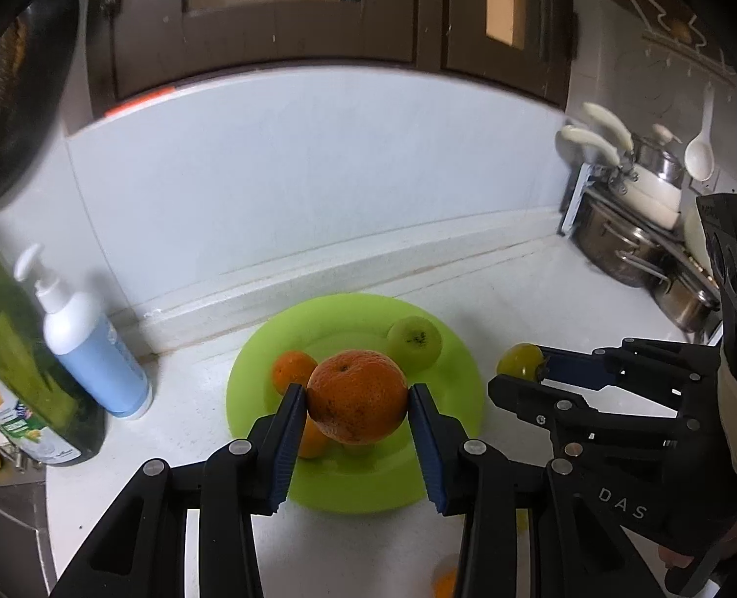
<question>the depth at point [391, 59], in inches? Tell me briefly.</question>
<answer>The z-distance from the camera to point [391, 59] is 10.8 inches.</answer>
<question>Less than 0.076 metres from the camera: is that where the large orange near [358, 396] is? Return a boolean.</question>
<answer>False</answer>
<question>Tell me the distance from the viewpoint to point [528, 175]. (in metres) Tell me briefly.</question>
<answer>Relative to the camera, point [528, 175] sits at a depth of 0.409 metres.</answer>
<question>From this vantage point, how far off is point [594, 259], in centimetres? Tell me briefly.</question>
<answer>The estimated depth of point [594, 259] from the camera is 45.3 centimetres.</answer>
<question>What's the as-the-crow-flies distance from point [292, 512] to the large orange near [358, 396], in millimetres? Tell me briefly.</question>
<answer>A string stretched from point [292, 512] to the large orange near [358, 396] would measure 151 millimetres.</answer>
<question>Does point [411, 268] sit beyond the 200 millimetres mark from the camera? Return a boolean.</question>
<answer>True</answer>
